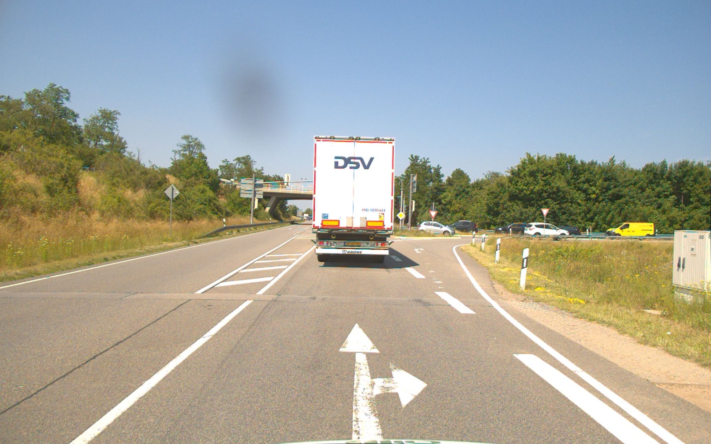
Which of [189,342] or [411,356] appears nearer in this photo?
[411,356]

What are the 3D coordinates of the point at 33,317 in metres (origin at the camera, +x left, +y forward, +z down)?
(4.81, 8.78, 1.39)

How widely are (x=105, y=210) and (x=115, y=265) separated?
62.0ft

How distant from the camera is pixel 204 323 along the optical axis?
8537 millimetres

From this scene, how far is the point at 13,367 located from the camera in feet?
19.5

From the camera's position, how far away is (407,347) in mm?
7247

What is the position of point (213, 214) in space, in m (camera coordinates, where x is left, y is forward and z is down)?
(14.69, 59.39, -0.37)

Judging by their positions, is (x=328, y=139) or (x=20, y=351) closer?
(x=20, y=351)

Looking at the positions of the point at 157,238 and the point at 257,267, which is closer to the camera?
the point at 257,267

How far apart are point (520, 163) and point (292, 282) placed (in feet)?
230

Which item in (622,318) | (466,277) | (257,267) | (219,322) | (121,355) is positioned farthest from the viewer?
(257,267)

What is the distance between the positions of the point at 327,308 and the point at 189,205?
46995mm

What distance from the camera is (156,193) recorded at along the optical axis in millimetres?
52525

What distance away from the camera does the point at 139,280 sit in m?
14.2

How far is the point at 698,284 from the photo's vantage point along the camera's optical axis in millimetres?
11033

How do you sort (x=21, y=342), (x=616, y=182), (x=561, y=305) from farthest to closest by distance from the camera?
1. (x=616, y=182)
2. (x=561, y=305)
3. (x=21, y=342)

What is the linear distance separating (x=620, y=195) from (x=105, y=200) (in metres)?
63.8

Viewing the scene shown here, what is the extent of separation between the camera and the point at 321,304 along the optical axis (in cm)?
1051

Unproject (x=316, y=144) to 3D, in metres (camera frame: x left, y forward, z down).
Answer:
(1.40, 18.63, -2.19)

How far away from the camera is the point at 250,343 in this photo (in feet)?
23.5

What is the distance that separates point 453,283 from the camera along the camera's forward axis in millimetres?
14997

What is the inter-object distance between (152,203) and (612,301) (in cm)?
4206

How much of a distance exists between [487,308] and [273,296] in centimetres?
404
